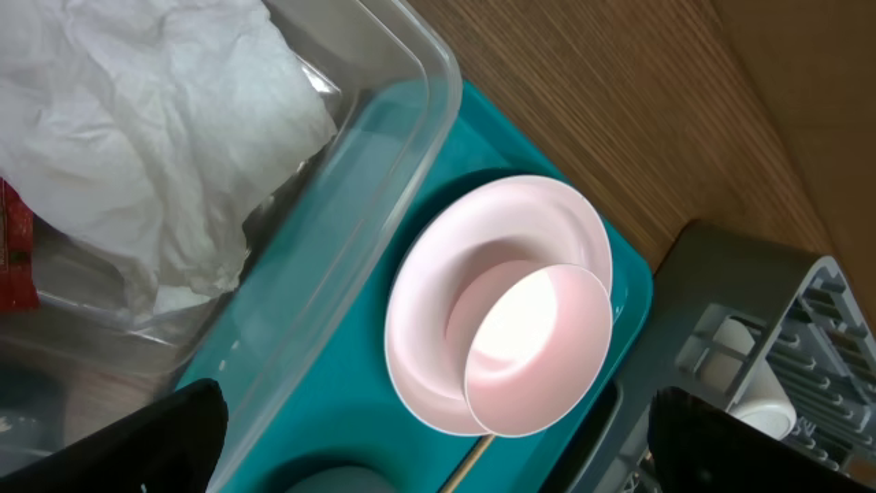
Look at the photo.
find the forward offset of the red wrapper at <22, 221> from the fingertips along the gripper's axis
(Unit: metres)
0.091 metres
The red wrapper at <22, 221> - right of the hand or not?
no
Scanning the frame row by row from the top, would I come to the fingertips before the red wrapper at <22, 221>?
no
